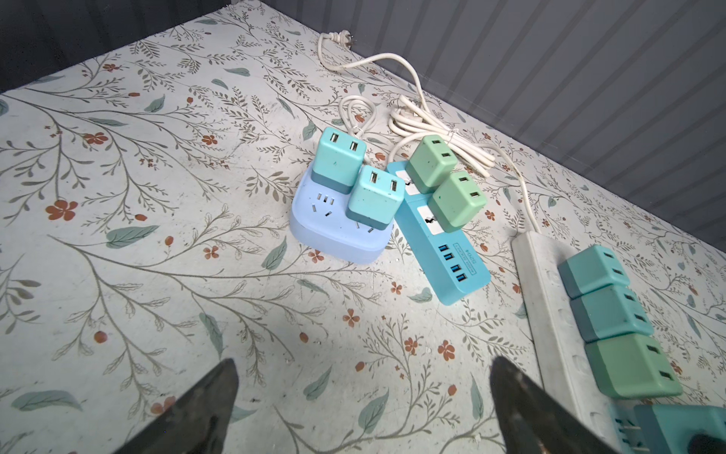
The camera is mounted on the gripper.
Left or right: which way must the jaws travel to line up with the lavender socket cube at pixel 334,232? Tell me briefly.
Left, no doubt.
